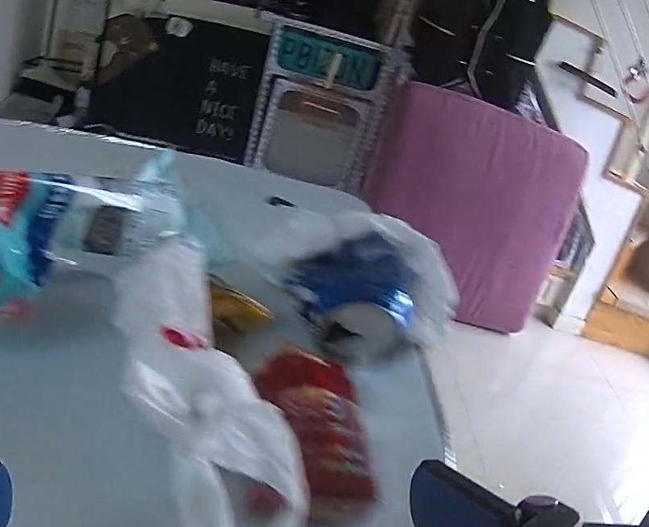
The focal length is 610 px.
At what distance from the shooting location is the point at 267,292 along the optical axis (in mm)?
409

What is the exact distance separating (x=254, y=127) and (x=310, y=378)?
182.9 cm

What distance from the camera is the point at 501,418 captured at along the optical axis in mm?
1707

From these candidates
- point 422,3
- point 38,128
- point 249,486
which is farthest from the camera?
point 422,3

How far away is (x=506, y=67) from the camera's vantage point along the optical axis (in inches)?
75.07

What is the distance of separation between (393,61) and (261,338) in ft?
5.798

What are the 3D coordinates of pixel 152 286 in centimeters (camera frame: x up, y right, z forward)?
(-1.1, -8.6, 29.4)

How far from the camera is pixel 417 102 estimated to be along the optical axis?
72.42 inches

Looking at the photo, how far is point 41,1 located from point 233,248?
2209 millimetres

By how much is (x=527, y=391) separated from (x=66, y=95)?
201.4cm

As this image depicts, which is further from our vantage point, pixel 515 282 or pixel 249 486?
pixel 515 282

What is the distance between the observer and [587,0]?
6.093 feet

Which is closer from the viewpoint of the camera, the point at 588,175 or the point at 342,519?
the point at 342,519

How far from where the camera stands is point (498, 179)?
1.935 m

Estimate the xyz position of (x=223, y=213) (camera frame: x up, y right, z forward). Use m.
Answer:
(0.044, -0.087, 0.522)

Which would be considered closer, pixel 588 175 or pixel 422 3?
pixel 422 3

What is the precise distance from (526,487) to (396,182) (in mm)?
1000

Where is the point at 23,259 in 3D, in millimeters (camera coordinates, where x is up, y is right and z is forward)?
(5, -163, 300)

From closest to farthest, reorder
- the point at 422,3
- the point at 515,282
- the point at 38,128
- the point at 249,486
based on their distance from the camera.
the point at 249,486 < the point at 38,128 < the point at 422,3 < the point at 515,282

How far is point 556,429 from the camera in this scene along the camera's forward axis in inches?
68.71

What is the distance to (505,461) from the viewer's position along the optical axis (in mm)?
1534

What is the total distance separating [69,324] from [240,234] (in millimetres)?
200

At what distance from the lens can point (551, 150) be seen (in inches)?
75.74
